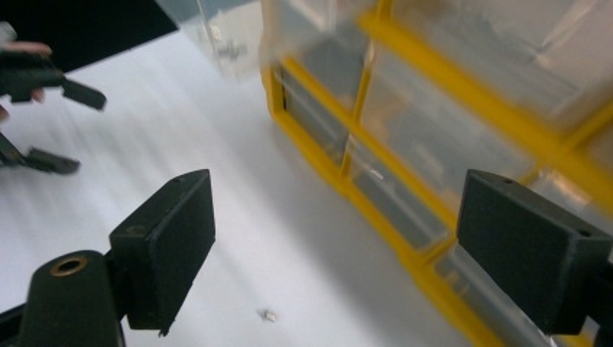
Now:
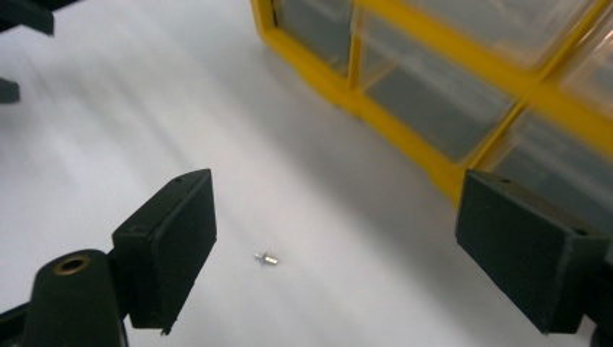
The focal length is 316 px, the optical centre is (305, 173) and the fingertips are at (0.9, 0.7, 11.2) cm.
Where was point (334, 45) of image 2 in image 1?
[330, 135]
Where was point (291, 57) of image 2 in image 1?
[295, 137]
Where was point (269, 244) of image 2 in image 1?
[270, 302]
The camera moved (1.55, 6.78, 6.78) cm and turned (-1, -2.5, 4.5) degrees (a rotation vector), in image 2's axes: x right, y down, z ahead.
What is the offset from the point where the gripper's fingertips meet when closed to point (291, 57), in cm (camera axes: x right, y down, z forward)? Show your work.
Same point in image 1: (295, 137)
Lens distortion: small
Without the rotation = (295, 137) rotated by (1, 2.5, -4.5) degrees = (306, 132)
Parallax in y = 132 - 57 = 75 px
Pixels from centre = 132 - 173 = -41 px
Depth = (focal length * move down - pixels from centre * move ahead) / parallax = (316 * 6.78 - (-41) * 6.78) / 75 = (2142.48 - (-277.98)) / 75 = 2420.46 / 75 = 32.3 cm
Right of the camera = (x - centre x) * depth / focal length = (291 - 305) * 32.3 / 316 = -1.4 cm
Down from the camera = (y - centre y) * depth / focal length = (57 - 173) * 32.3 / 316 = -11.9 cm
From the fingertips = (right, down, depth) - fingertips = (-1.4, -11.9, 32.3) - (0.9, 0.7, 11.2) = (-2.3, -12.6, 21.1) cm
Between the fingers? no
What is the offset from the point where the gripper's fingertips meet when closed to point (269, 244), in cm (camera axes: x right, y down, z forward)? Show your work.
Same point in image 1: (270, 302)
Lens distortion: small
Without the rotation = (270, 302) rotated by (1, 2.5, -4.5) degrees = (294, 297)
Parallax in y = 297 - 244 = 53 px
Pixels from centre = 297 - 173 = 124 px
Depth = (focal length * move down - pixels from centre * move ahead) / parallax = (316 * 6.78 - 124 * 6.78) / 53 = (2142.48 - 840.72) / 53 = 1301.76 / 53 = 24.6 cm
Right of the camera = (x - centre x) * depth / focal length = (269 - 305) * 24.6 / 316 = -2.8 cm
Down from the camera = (y - centre y) * depth / focal length = (244 - 173) * 24.6 / 316 = 5.5 cm
From the fingertips = (right, down, depth) - fingertips = (-2.8, 5.5, 24.6) - (0.9, 0.7, 11.2) = (-3.7, 4.8, 13.4) cm
Between the fingers? no
